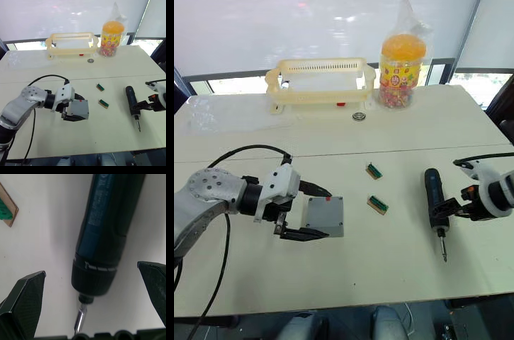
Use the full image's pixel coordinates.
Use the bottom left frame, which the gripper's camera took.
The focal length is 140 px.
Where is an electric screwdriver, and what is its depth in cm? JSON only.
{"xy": [109, 228], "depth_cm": 10.3}
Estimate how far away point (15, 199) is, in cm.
16.7
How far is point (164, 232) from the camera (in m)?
0.119
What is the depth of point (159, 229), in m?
0.119
